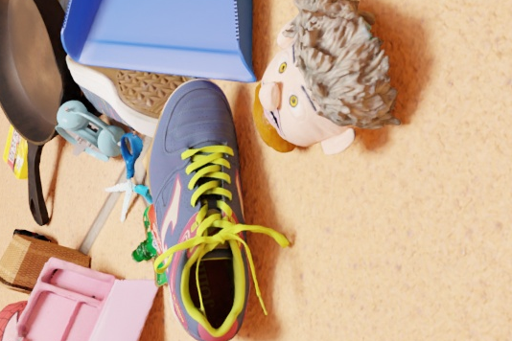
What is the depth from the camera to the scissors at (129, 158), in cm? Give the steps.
Edges: (133, 132), (123, 222)
Physical span across the line of sight: about 10.1 cm
Apparent span = sqrt((133 - 123)^2 + (222 - 132)^2) = 91 px
Focal length: about 880 px
Distance = focal length * physical span / apparent span = 880 * 10.1 / 91 = 97.7 cm
